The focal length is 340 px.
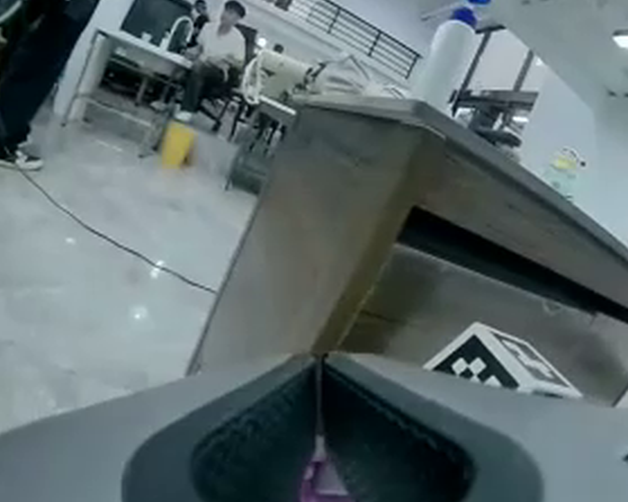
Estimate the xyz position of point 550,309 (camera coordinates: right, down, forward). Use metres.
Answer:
(0.262, 0.073, 0.342)

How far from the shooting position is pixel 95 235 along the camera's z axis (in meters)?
1.18

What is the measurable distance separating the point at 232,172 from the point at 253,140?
335mm

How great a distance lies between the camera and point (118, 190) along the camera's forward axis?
160.7cm

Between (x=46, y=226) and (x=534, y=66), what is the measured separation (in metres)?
6.71

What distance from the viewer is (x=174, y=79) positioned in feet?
7.77

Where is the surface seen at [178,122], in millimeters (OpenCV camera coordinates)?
(-1084, -1001, 2459)

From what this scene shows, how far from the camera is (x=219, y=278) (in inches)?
54.38

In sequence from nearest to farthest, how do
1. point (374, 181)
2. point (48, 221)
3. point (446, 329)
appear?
point (374, 181), point (446, 329), point (48, 221)

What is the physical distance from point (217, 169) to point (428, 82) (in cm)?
270.5

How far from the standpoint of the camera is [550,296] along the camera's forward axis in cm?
33.5

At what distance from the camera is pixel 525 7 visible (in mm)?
2543

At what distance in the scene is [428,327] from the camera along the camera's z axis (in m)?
0.29

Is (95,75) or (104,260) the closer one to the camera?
(104,260)

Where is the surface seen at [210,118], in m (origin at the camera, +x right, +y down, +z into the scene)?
(-1.027, -1.289, 3.080)

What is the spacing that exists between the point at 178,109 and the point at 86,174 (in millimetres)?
1327

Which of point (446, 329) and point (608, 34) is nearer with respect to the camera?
point (446, 329)

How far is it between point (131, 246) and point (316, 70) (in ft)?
3.61

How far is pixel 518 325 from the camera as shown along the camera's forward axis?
0.33 metres

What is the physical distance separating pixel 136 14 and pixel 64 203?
7.071ft

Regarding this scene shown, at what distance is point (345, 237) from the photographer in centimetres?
27.4

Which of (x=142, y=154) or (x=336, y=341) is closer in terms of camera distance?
(x=336, y=341)

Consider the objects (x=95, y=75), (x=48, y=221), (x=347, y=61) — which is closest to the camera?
(x=347, y=61)
